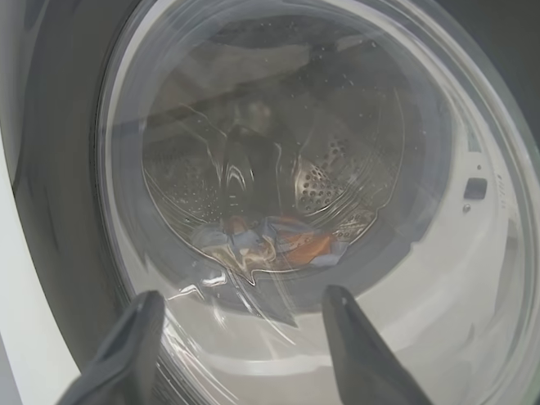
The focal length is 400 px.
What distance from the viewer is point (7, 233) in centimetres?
35.9

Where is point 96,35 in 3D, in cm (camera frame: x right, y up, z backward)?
(-12.2, 11.8, -28.2)

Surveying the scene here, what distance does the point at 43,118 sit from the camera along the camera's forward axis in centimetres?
29.8

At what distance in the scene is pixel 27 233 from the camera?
0.34m

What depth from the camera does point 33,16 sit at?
268 mm

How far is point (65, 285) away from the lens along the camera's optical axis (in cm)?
34.7

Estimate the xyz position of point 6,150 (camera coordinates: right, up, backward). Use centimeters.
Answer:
(-21.0, 4.2, -31.1)

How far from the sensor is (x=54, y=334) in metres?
0.41

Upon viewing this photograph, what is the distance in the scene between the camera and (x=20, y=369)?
16.63 inches

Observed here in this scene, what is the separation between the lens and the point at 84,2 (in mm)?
269

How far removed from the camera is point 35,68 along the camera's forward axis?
0.928 feet

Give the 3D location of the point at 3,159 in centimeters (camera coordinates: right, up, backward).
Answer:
(-22.9, 3.8, -33.4)
